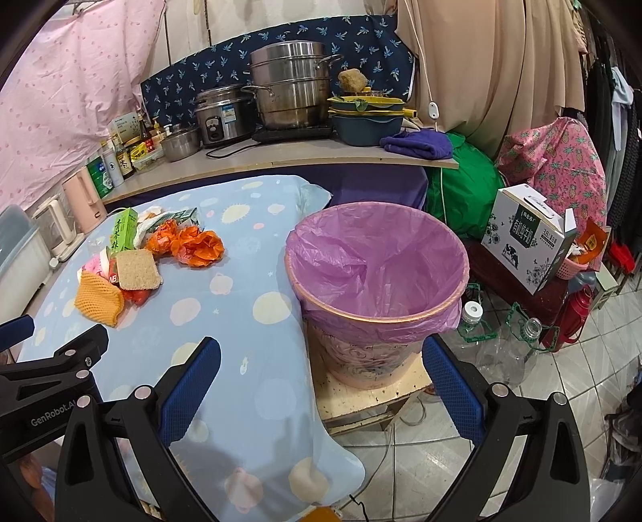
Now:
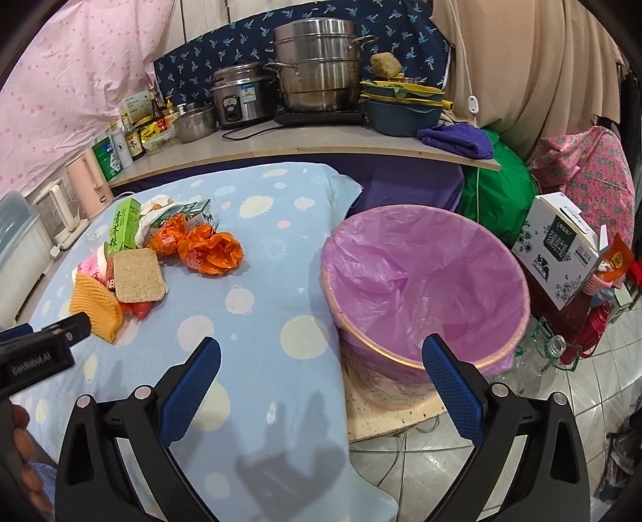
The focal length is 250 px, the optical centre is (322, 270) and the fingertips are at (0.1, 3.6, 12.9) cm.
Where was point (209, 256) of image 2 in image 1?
[196, 251]
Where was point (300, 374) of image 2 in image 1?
[269, 335]
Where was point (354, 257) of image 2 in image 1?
[313, 245]
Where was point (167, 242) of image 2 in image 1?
[162, 242]
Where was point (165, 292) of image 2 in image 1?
[160, 282]
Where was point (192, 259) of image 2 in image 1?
[182, 255]
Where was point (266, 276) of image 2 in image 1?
[243, 265]
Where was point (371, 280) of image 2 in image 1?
[328, 263]
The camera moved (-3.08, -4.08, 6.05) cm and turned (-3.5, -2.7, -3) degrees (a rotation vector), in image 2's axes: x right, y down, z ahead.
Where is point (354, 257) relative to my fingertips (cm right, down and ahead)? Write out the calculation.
Same point in image 1: (313, 245)
Lens distortion: small
With the camera's turn undone = (313, 245) rotated by (3.5, 2.7, 3) degrees = (326, 229)
Shift in x = 326 - 354 = -28 px
Pixels from centre = 326 - 322 = 4 px
Depth = (focal length × move right - pixels from centre × move ahead) / shift = (250 × (-3.08) - 4 × 6.05) / (-28) = (-770 - 24.2) / (-28) = -794.2 / (-28) = 28.4 cm
Right of the camera = (x - centre x) × depth / focal length = (354 - 322) × 28.4 / 250 = 3.6 cm
Down from the camera = (y - centre y) × depth / focal length = (257 - 270) × 28.4 / 250 = -1.5 cm
From the fingertips = (right, down, depth) - fingertips = (3.6, -1.5, 28.4) - (0.1, 3.6, 12.9) = (3.5, -5.1, 15.5) cm
If I closed now, would that point be between the fingertips? no
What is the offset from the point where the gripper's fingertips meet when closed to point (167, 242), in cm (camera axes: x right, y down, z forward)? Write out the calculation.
Same point in image 1: (162, 242)
Lens distortion: too large to triangulate
Depth by eye ≈ 27.8 cm
Right of the camera ≈ -20.2 cm
Down from the camera ≈ -3.6 cm
From the fingertips = (right, down, depth) - fingertips = (-20.2, -3.6, 27.8) - (0.1, 3.6, 12.9) = (-20.3, -7.2, 14.9) cm
If I closed now, would that point be between the fingertips? no
